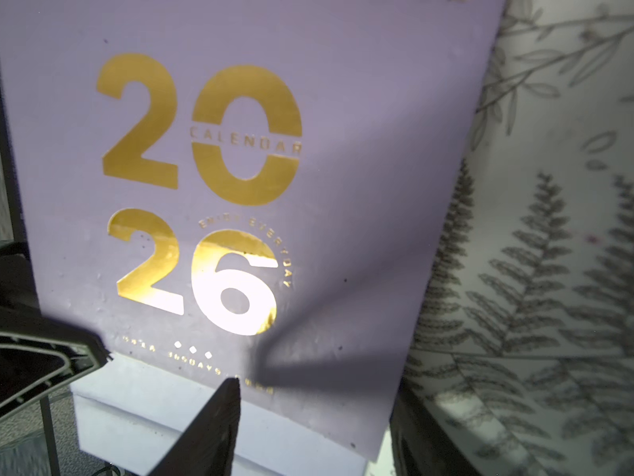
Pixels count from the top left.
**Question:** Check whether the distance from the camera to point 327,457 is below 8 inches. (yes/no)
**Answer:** yes

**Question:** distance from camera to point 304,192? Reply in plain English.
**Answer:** The depth of point 304,192 is 3.0 inches.

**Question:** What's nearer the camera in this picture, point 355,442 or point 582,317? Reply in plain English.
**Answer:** Looking at point 355,442 and point 582,317, the camera sits closer to point 582,317.

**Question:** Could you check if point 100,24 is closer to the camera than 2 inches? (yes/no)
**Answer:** no

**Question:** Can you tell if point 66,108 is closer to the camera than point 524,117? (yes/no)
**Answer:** no

